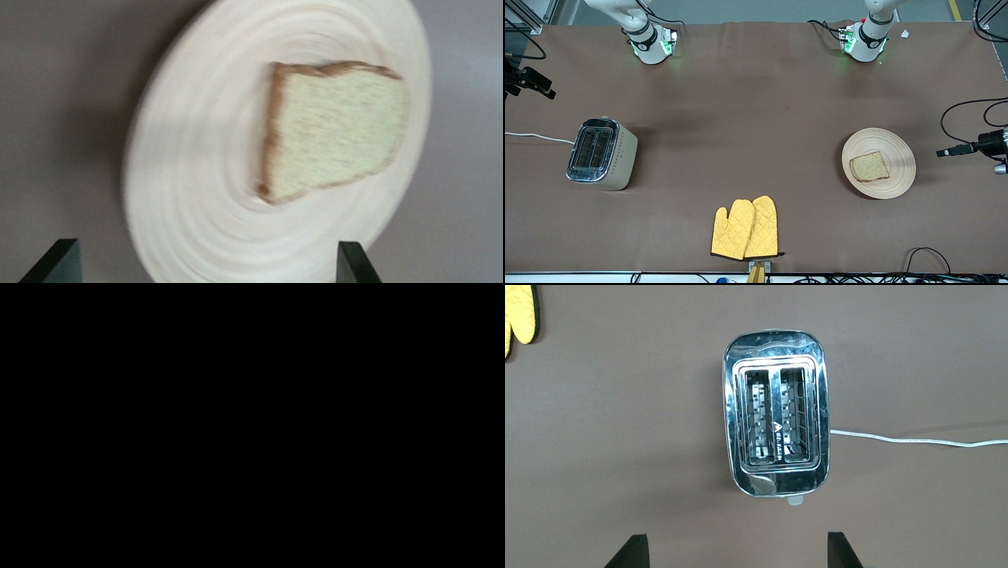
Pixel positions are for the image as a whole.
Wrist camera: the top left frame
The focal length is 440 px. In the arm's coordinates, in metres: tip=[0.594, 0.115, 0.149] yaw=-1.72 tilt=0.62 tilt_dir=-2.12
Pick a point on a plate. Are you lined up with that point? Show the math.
Plate: at (211, 165)
Going straight down, the gripper lands at: (91, 136)
Error right in the picture ≈ 0.083 m
Error up in the picture ≈ -0.038 m
Picture right, in the arm's axes = (cos(yaw), sin(yaw)) = (cos(-1.72), sin(-1.72)) = (-0.149, -0.989)
Picture up, in the arm's axes = (-sin(yaw), cos(yaw)) = (0.989, -0.149)
Move = error right * picture right + error up * picture up = 0.083 * (-0.149, -0.989) + (-0.038) * (0.989, -0.149) = (-0.050, -0.076) m
New position = tip + move = (0.594, 0.115) + (-0.050, -0.076) = (0.544, 0.039) m
Length of the move = sqrt((-0.050)^2 + (-0.076)^2) = 0.091 m
Lined up (within 0.02 m)? 0.091 >= 0.02, so no
